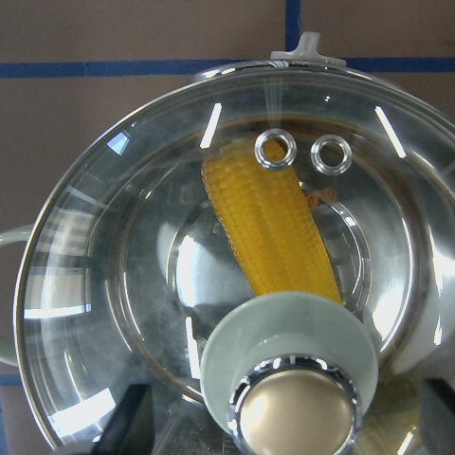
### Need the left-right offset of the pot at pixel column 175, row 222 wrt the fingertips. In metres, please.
0.059 metres to the left

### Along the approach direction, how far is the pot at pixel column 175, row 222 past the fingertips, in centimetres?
11.6 centimetres

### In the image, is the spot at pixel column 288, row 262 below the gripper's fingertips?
no

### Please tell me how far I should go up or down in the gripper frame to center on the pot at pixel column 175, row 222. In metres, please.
0.051 metres up

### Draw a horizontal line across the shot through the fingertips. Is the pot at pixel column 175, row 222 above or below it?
above

